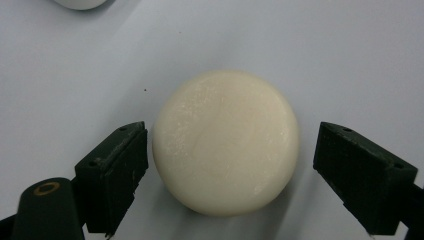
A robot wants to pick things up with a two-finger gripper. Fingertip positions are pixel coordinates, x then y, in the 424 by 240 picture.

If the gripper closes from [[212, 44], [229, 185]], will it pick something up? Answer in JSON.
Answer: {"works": false, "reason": "finger_hits_object"}

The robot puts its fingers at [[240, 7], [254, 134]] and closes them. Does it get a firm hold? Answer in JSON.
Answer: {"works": false, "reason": "finger_hits_object"}

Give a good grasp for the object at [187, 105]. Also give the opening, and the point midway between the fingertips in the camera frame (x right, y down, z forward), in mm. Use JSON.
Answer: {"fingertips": [[147, 133], [304, 159]], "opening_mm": 87, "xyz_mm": [6, 14, 119]}

